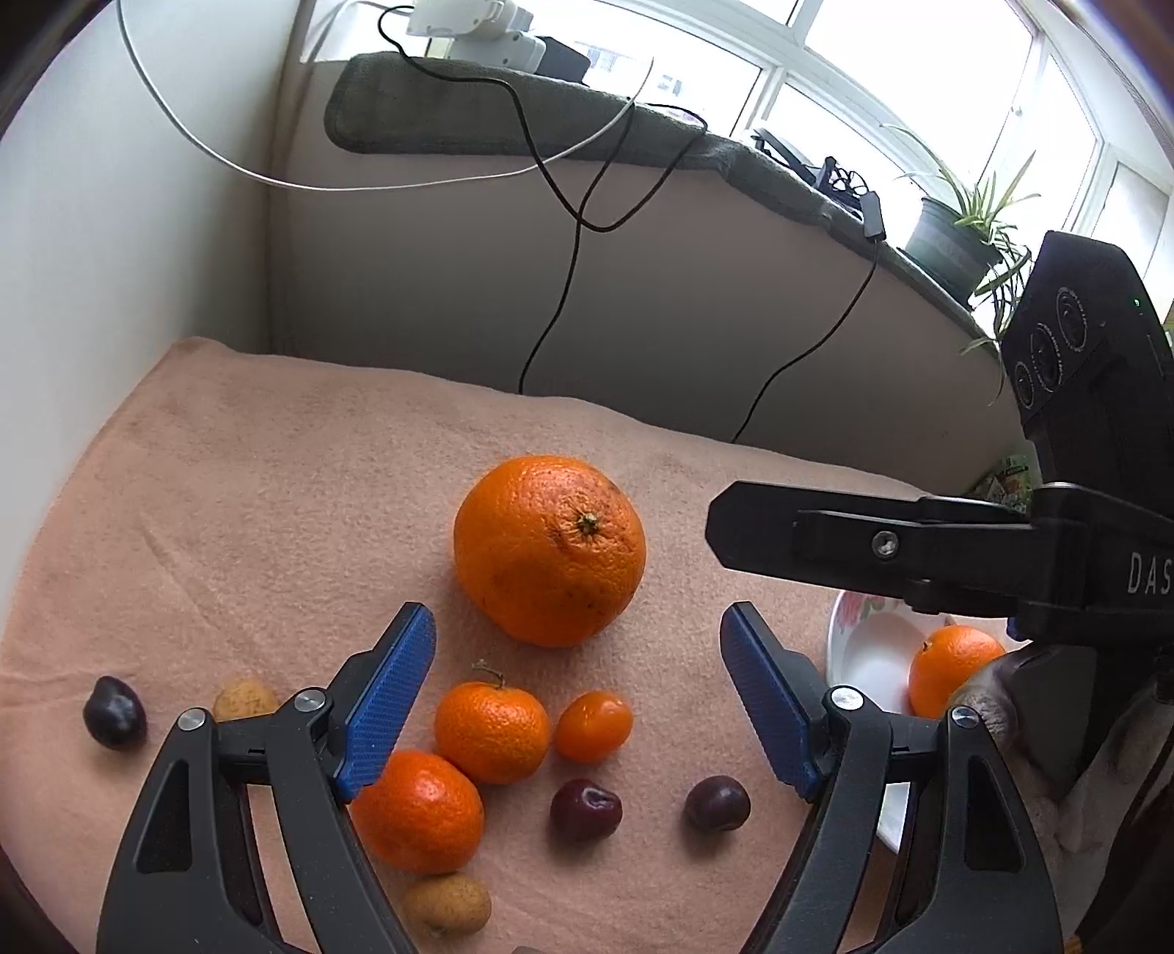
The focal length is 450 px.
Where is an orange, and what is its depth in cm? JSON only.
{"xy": [548, 541], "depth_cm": 14.5}
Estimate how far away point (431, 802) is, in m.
0.10
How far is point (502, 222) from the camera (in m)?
0.30
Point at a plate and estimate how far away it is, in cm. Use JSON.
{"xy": [874, 634], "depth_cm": 21.3}
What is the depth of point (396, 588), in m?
0.17
